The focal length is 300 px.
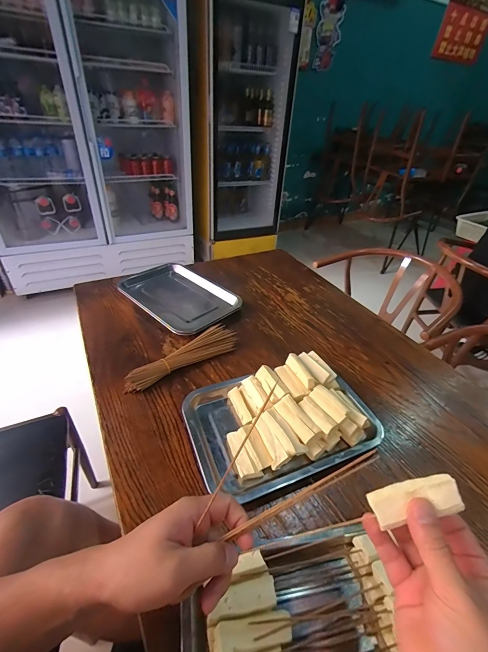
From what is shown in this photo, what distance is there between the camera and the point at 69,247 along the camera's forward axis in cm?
178.7

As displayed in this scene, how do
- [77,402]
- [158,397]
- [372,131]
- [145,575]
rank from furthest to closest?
[372,131], [77,402], [158,397], [145,575]

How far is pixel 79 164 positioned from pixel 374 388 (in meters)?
1.759

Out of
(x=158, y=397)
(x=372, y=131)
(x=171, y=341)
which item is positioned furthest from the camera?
(x=372, y=131)

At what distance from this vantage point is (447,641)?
0.650ft

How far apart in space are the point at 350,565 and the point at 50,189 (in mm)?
2268

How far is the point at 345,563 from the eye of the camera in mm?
369

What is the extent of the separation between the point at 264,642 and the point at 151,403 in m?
0.356

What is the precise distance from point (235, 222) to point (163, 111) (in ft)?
2.597

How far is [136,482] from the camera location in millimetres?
437

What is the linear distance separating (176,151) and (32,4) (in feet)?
2.825

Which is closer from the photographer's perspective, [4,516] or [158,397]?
[4,516]

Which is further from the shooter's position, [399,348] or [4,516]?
[399,348]

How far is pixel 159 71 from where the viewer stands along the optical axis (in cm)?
162.0

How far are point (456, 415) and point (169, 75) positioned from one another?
206.9cm

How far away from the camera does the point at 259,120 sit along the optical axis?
2.156 m

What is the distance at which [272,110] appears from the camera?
2012mm

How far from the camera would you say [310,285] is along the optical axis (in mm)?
912

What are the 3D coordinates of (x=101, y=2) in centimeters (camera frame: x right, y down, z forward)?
(-65.9, -149.2, 140.9)

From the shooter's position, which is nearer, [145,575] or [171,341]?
[145,575]

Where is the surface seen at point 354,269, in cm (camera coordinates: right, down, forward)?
(95.4, -48.6, 264.0)

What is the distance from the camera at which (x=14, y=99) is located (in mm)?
1216

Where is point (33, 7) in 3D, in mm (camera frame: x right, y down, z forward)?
(-972, -1466, 1408)
